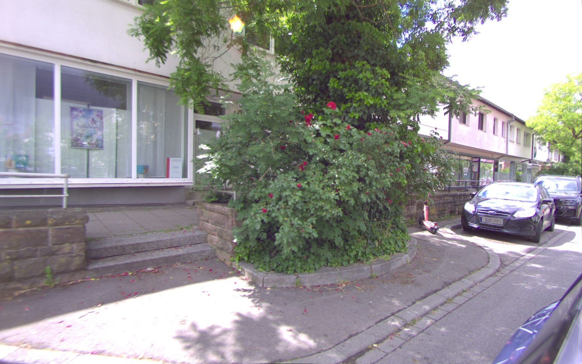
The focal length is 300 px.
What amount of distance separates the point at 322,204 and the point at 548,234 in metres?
8.63

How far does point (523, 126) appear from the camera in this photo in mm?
27994

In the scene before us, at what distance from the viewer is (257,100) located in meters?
3.38

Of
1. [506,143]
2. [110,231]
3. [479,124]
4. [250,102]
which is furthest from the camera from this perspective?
[506,143]

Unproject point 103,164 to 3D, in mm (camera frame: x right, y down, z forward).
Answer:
(-4001, -294, 6546)

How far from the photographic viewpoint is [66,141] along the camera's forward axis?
634cm

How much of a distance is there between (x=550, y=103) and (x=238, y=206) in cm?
3140

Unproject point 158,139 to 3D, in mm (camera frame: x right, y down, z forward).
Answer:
(-3246, -957, 7568)

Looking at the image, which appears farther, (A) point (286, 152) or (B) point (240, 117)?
(A) point (286, 152)

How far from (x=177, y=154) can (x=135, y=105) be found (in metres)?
1.52

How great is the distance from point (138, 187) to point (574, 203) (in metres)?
14.3

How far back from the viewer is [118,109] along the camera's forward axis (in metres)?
6.98

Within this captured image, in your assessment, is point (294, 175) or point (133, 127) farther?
point (133, 127)

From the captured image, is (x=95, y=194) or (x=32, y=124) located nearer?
(x=32, y=124)

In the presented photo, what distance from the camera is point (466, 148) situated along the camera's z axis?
21.5 metres

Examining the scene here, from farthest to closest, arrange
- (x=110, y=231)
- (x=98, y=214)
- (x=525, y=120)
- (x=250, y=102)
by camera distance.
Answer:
(x=525, y=120), (x=98, y=214), (x=110, y=231), (x=250, y=102)

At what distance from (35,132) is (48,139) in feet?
0.76

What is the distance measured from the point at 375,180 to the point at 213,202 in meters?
2.63

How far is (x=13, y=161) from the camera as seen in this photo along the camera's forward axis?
5.52 m

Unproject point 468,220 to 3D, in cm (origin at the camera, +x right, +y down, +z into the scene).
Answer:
(510, 113, 847)

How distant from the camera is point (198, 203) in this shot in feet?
17.0

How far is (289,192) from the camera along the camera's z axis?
359 cm

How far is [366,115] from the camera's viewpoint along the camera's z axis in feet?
15.0
